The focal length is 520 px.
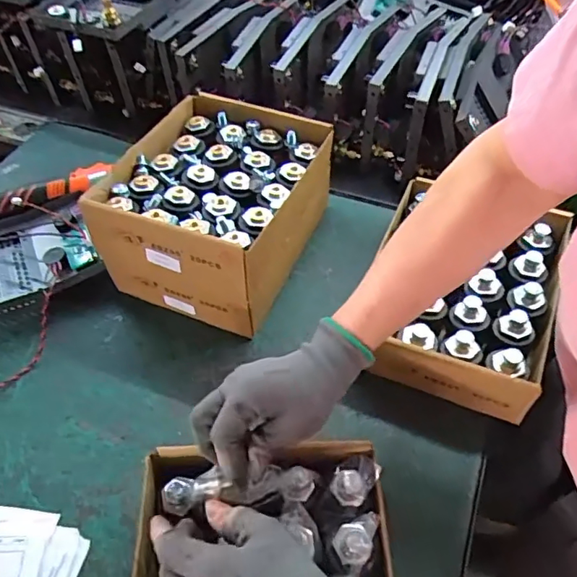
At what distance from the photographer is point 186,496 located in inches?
17.07

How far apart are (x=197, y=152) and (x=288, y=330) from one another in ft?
0.789

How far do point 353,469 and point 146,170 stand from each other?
395 mm

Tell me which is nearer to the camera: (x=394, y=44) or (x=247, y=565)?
(x=247, y=565)

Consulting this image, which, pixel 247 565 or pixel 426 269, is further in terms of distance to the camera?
pixel 426 269

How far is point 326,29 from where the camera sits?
31.65 inches

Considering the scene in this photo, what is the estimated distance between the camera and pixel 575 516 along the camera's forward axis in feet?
1.596

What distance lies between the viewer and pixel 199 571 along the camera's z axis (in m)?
0.334

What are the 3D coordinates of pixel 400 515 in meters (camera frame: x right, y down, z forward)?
(0.103, 0.211, 0.485)

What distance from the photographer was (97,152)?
2.782 feet

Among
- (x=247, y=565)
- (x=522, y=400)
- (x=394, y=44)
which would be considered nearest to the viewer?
(x=247, y=565)

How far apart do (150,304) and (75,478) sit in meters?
0.213

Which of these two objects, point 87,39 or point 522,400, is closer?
point 522,400

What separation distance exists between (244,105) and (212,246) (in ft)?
0.836

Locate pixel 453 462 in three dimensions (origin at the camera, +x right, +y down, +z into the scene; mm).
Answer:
(160, 169, 508)

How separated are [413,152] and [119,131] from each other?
457 mm

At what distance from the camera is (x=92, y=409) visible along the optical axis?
22.06 inches

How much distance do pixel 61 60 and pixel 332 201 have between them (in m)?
0.507

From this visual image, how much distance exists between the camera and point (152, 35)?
764 mm

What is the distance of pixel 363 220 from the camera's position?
2.370ft

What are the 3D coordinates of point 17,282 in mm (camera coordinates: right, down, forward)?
(-340, -8, 658)

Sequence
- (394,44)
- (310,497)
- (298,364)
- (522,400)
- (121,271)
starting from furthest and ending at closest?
(394,44)
(121,271)
(522,400)
(310,497)
(298,364)

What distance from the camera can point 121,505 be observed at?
49.8 centimetres
